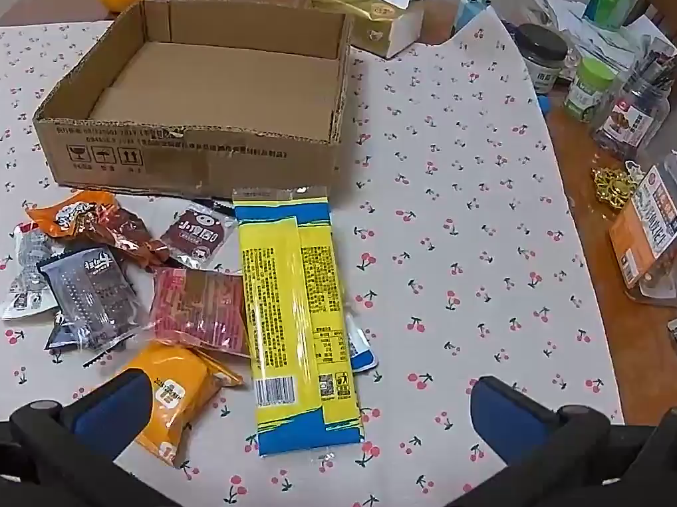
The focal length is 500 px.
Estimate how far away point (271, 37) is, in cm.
53.6
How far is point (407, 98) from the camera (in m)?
0.534
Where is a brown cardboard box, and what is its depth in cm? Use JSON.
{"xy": [195, 99], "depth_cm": 47.7}
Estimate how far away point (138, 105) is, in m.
0.459
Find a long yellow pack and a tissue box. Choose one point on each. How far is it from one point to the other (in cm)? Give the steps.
Long yellow pack: at (298, 341), depth ≈ 31.3 cm
Tissue box: at (383, 30), depth ≈ 55.0 cm
Gap in the image plane ≈ 34.5 cm
Depth gap = 55.0 − 31.3 = 23.7 cm
Distance = √(gap in the image plane² + depth gap²) = √(34.5² + 23.7²) = 41.9 cm
